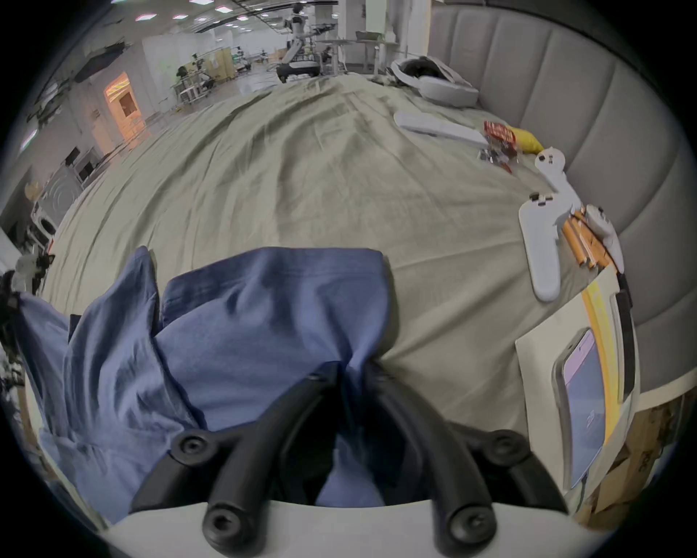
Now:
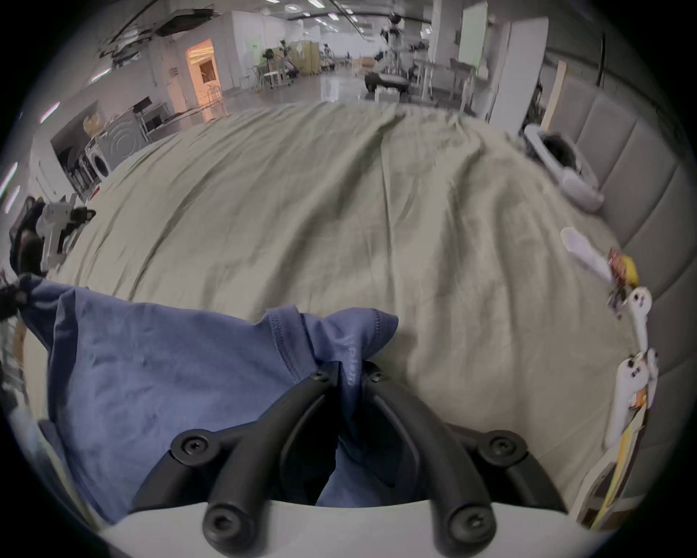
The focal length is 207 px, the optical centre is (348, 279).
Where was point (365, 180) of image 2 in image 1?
[206, 146]
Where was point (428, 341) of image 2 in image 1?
[209, 205]
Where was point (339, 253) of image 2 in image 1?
[178, 187]
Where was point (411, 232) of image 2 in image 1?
[220, 160]
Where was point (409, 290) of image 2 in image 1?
[206, 187]
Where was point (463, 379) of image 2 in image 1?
[228, 217]
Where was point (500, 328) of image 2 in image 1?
[267, 183]
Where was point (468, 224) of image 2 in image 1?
[266, 140]
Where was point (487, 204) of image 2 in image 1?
[294, 123]
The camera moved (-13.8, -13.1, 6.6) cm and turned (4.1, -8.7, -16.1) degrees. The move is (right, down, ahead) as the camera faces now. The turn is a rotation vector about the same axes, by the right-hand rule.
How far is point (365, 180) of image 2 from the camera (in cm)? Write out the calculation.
Match in image 1: (206, 146)
Lens distortion: too large to triangulate
Depth ≈ 20.4 cm
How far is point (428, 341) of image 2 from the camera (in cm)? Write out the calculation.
Match in image 1: (209, 205)
Lens distortion: too large to triangulate
Depth ≈ 12.3 cm
